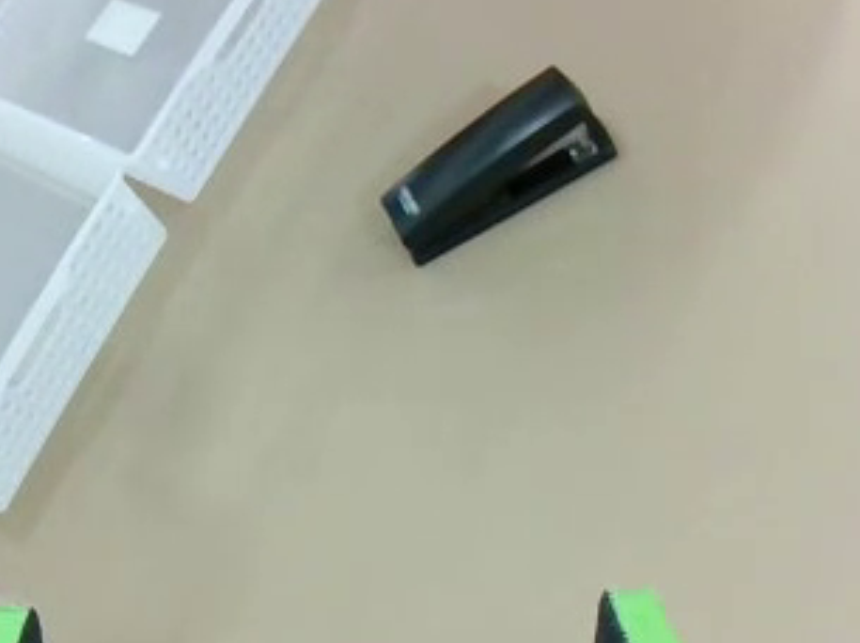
length estimate for the black stapler ... 0.108 metres
estimated depth of the black stapler ... 0.474 metres
